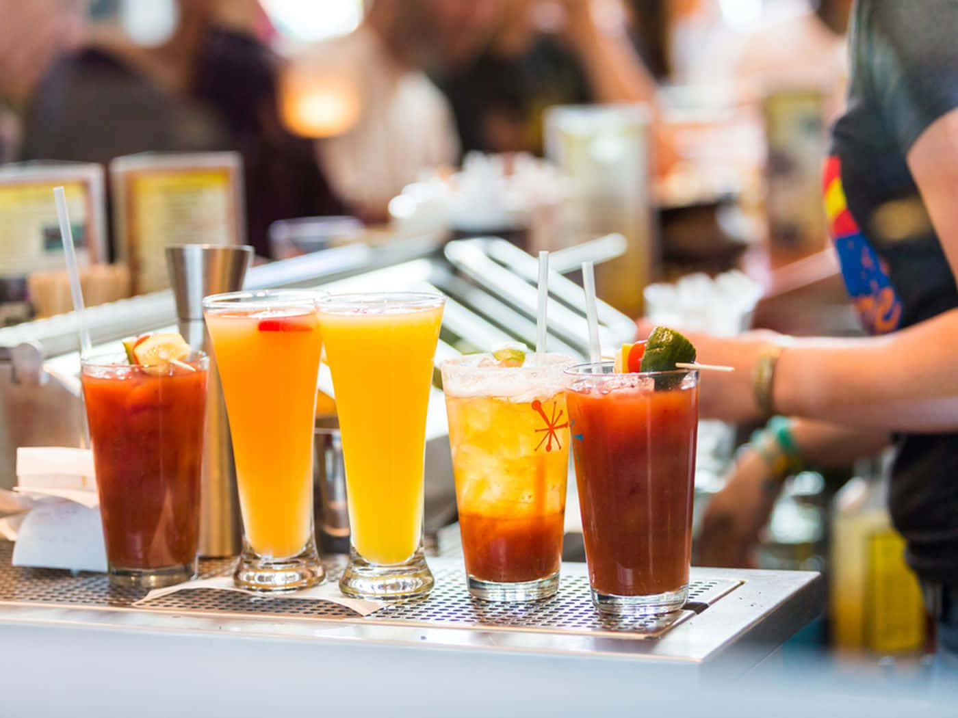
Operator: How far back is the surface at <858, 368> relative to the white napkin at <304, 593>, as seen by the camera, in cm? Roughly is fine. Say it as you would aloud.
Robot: Twenty centimetres.
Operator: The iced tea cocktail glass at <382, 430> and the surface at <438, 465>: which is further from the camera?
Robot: The surface at <438, 465>.
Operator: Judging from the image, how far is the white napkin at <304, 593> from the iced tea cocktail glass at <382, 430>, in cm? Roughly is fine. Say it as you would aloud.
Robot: Thirteen centimetres.
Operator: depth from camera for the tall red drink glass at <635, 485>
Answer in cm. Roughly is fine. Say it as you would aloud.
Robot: One hundred twenty centimetres.
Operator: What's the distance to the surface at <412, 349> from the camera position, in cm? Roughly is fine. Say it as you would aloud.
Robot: One hundred twenty-six centimetres.
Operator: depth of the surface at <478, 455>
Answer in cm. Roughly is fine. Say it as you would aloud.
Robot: One hundred twenty-five centimetres.
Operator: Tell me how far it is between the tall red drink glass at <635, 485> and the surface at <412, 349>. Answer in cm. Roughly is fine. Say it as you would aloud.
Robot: Seventeen centimetres.
